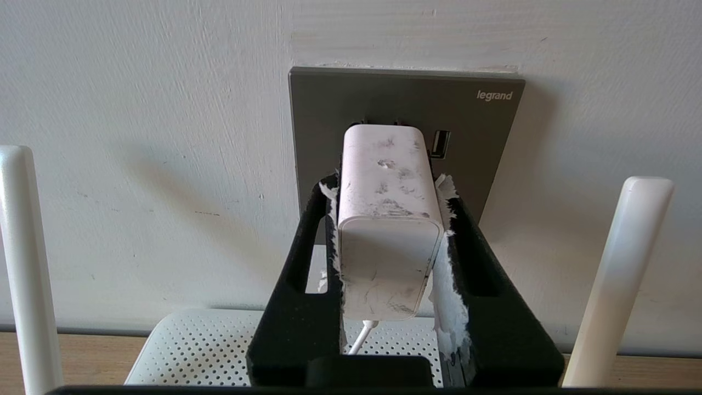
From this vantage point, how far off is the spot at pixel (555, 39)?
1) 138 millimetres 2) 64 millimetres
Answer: 1
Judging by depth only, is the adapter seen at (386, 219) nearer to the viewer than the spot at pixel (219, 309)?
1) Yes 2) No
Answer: 1
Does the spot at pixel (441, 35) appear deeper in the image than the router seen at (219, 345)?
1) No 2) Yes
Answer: 1
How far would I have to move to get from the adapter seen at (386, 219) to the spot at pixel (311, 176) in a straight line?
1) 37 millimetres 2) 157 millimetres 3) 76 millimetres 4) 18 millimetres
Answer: 3
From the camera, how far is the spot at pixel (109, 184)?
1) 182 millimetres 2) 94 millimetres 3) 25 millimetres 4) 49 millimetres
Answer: 1
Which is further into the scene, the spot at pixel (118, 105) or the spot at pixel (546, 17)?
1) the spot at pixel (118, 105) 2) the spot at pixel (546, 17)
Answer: 1
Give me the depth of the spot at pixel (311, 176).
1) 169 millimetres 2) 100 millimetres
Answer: 1
